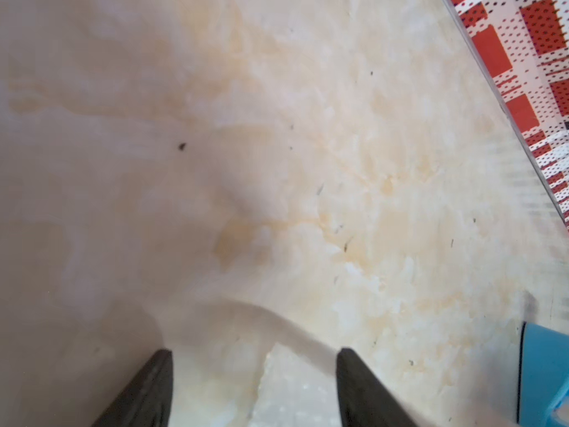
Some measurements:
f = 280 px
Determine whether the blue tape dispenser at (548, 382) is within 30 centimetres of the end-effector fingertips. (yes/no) no
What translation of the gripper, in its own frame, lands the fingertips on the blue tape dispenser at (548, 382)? right 30.1 centimetres; down 18.7 centimetres; forward 11.3 centimetres
